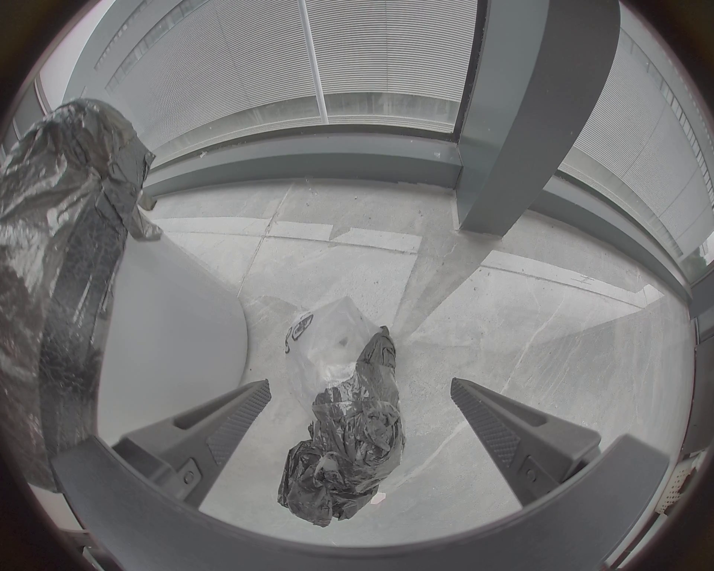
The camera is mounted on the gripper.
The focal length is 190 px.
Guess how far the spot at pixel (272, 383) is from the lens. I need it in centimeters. 17.9 centimeters.
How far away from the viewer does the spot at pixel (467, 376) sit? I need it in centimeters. 16.5 centimeters.
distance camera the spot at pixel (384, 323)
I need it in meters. 0.193 meters.
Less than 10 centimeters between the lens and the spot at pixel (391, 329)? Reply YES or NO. NO.
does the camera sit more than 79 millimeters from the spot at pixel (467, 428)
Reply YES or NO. YES.
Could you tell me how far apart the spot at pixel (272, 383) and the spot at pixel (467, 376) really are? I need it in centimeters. 19.9 centimeters.
